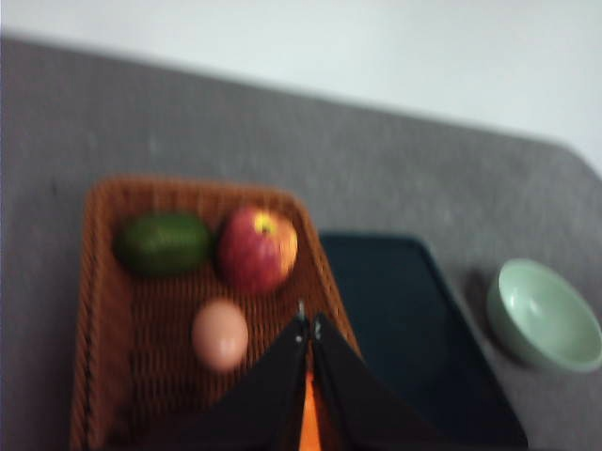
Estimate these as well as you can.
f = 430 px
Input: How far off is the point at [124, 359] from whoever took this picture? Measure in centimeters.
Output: 31.3
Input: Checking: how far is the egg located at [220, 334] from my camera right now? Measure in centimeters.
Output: 32.0
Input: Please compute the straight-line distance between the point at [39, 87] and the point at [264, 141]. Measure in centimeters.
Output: 27.6
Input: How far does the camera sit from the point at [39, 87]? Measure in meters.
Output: 0.503
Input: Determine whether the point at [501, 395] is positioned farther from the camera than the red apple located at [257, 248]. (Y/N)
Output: Y
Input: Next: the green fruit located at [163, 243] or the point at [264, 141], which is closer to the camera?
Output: green fruit located at [163, 243]
